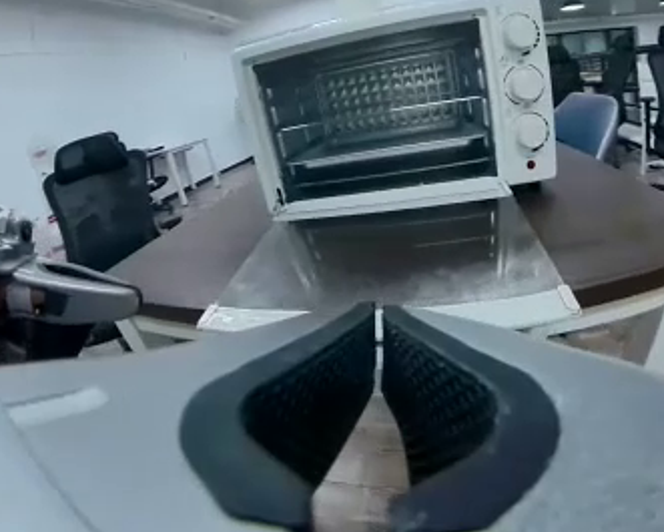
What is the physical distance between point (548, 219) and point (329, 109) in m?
0.484

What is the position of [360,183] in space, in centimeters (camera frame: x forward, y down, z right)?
(45.2, -12.4, 4.2)

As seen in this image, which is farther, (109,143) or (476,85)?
(109,143)

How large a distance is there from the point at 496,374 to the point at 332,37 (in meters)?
0.385

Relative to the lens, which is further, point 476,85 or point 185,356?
point 476,85

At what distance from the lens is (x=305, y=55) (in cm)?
33.6

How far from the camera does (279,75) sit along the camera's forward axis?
385mm

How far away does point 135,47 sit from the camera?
3001 millimetres

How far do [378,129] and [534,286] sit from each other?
0.479 m

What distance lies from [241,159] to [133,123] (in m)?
2.544

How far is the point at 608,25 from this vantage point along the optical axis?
2.618 m

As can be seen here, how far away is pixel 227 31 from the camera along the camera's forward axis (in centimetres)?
462.6

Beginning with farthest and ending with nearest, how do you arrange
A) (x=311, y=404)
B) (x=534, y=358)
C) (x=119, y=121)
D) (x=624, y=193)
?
1. (x=119, y=121)
2. (x=624, y=193)
3. (x=311, y=404)
4. (x=534, y=358)

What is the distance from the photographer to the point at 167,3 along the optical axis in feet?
9.792

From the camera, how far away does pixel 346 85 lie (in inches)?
21.53

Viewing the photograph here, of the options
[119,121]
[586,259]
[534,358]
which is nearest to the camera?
[534,358]

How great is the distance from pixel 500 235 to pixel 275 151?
328 mm

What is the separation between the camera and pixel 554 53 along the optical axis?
5.558 ft

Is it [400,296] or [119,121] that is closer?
[400,296]

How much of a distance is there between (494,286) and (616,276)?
10.9 centimetres

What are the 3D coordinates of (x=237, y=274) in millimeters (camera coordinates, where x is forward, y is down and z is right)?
(359, 12, -108)

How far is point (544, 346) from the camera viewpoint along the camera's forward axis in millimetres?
77

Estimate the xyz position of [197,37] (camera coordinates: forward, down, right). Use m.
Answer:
(4.030, -3.649, -2.484)
